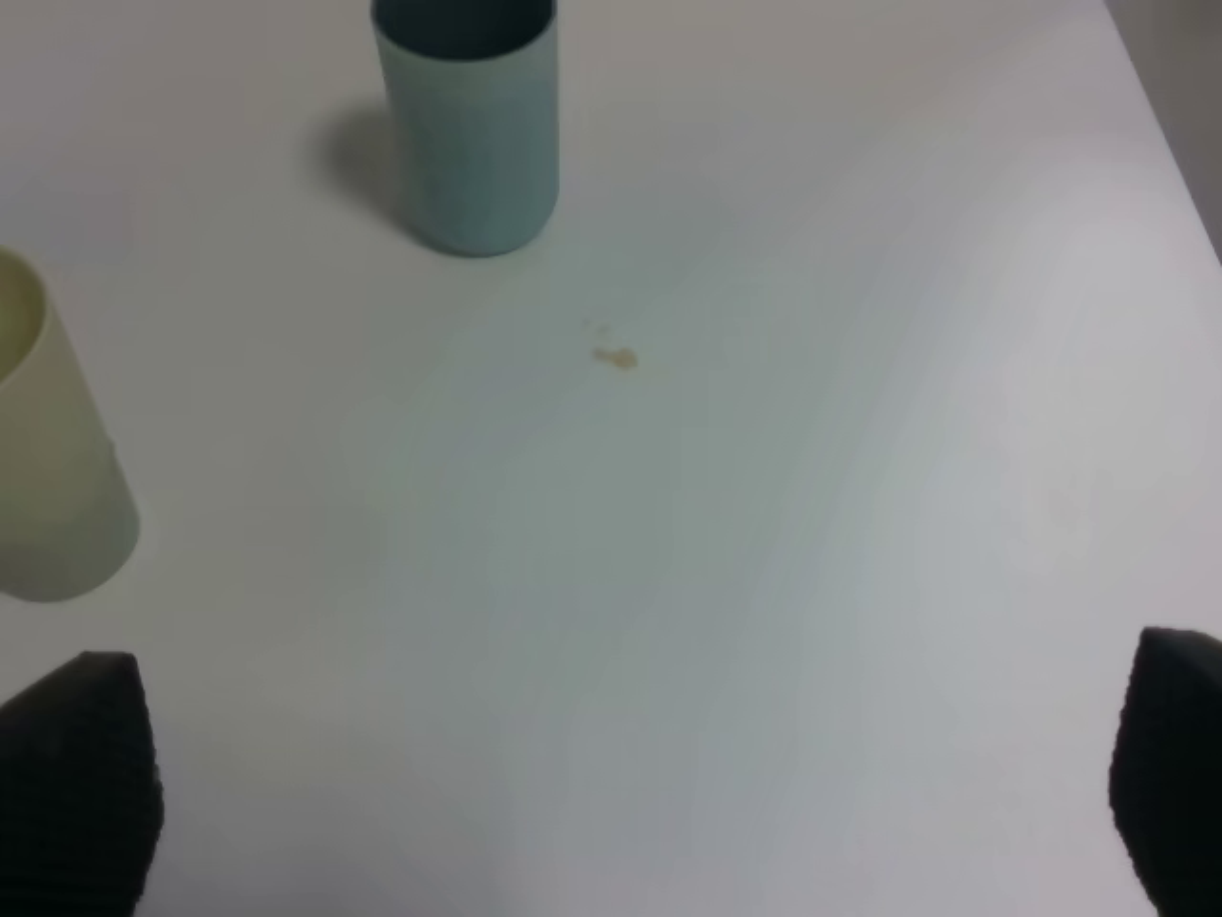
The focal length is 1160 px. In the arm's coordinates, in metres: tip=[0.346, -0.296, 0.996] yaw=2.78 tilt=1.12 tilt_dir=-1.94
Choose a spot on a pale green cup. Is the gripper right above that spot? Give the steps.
Pale green cup: pixel (48, 461)
Going straight down, the gripper lands: below the image
Error right in the image ≈ -0.157 m
Error up in the image ≈ 0.173 m
Image right, in the arm's axes = (cos(yaw), sin(yaw)) = (cos(2.78), sin(2.78)) = (-0.935, 0.354)
Image up, in the arm's axes = (-sin(yaw), cos(yaw)) = (-0.354, -0.935)
Move = error right · image right + error up · image up = -0.157 · (-0.935, 0.354) + 0.173 · (-0.354, -0.935) = (0.086, -0.217) m
Target = tip + move = (0.346, -0.296) + (0.086, -0.217) = (0.432, -0.513) m
Distance to move = √(0.086² + (-0.217)²) = 0.233 m
Lined up (within 0.02 m)? 0.233 ≥ 0.02, so no
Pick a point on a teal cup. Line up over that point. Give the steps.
Teal cup: pixel (468, 119)
Going straight down, the gripper lands: below the image
Error right in the image ≈ -0.044 m
Error up in the image ≈ 0.322 m
Image right, in the arm's axes = (cos(yaw), sin(yaw)) = (cos(2.78), sin(2.78)) = (-0.935, 0.354)
Image up, in the arm's axes = (-sin(yaw), cos(yaw)) = (-0.354, -0.935)
Move = error right · image right + error up · image up = -0.044 · (-0.935, 0.354) + 0.322 · (-0.354, -0.935) = (-0.073, -0.317) m
Target = tip + move = (0.346, -0.296) + (-0.073, -0.317) = (0.273, -0.613) m
Distance to move = √((-0.073)² + (-0.317)²) = 0.325 m
Lined up before moving (within 0.02 m)? 0.325 ≥ 0.02, so no
